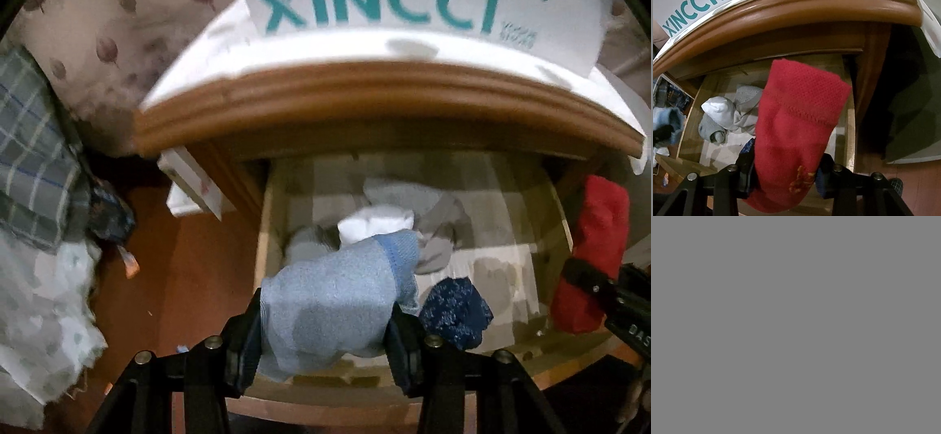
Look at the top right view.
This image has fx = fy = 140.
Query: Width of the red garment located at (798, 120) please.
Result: About 4.6 centimeters
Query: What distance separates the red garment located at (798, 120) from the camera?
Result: About 7.8 centimeters
